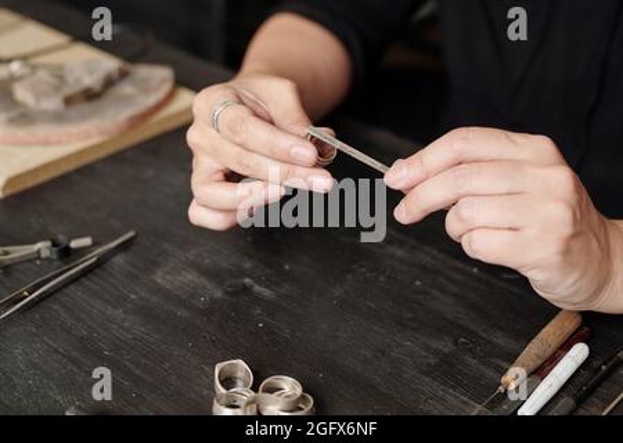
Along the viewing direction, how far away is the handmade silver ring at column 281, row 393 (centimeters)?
Approx. 59.4 centimeters.
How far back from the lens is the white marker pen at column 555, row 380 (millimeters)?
Approx. 601 millimeters.
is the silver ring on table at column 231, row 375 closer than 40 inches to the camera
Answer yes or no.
Yes.
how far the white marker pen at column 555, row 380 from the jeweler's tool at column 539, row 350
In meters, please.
Approx. 0.025 meters.
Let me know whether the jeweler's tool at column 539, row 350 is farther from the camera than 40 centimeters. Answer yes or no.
Yes.
